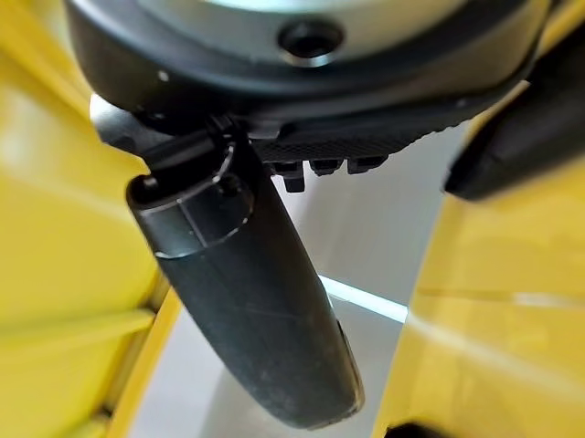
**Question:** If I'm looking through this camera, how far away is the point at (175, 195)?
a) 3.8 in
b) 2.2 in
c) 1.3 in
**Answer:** b

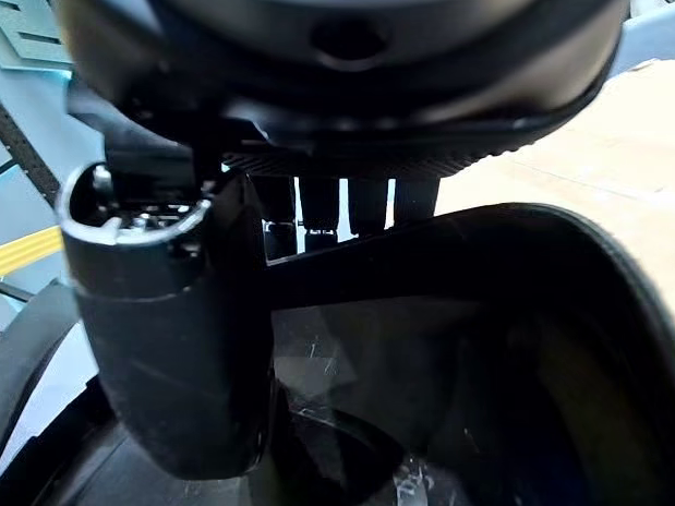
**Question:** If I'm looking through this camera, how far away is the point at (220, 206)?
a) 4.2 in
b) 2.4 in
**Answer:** b

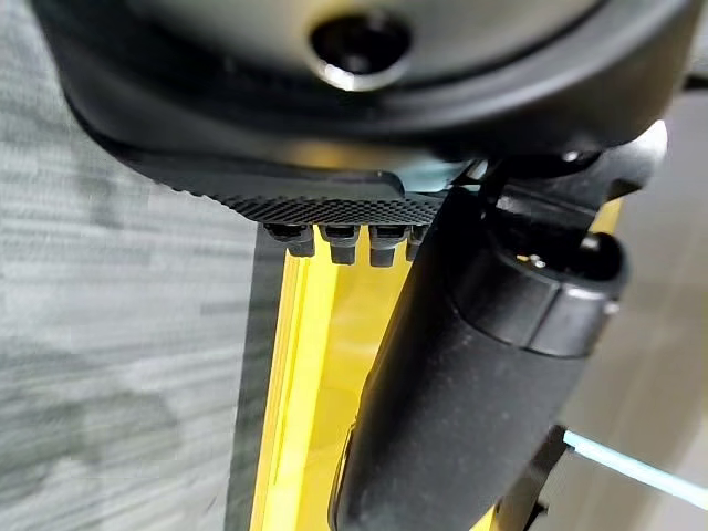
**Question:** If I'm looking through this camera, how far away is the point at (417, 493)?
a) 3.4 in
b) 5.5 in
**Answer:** a

